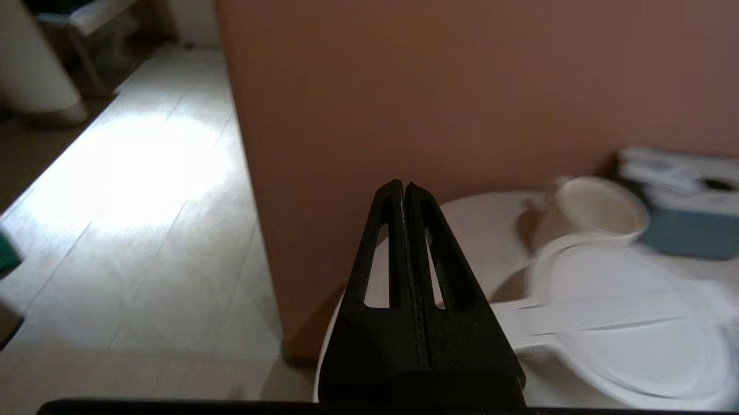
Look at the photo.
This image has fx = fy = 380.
<question>From this vantage point, how far off is the spot at (712, 343)? Report lengths in mm. Roughly is fine. Just the number.</question>
<answer>221</answer>
<question>Find the depth of the spot at (73, 347). Report lengths in mm. Roughly is fine. Just the number.</question>
<answer>1165</answer>
<question>Please tell me the depth of the spot at (204, 184) as seen from the camera. Report lengths in mm. Roughly is fine. Just the number.</question>
<answer>1688</answer>
<question>Kindly provide the distance between the spot at (73, 347) and the spot at (709, 51). Report lengths in mm. Roughly is fine. Just the number.</question>
<answer>1613</answer>
